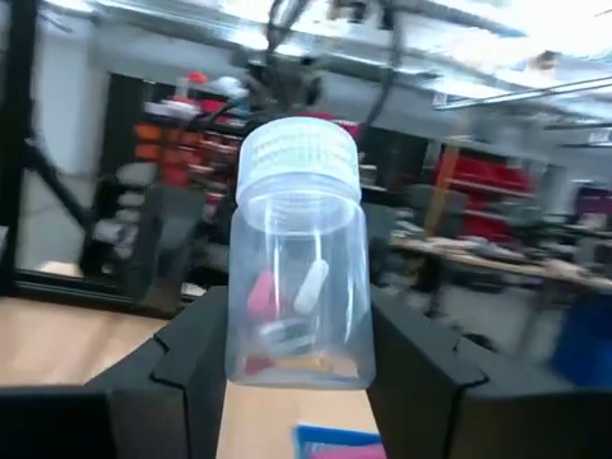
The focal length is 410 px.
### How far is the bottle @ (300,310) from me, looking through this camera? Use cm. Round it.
9 cm.

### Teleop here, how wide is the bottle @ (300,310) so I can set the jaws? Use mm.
32 mm.

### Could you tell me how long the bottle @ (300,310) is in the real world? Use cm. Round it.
6 cm.

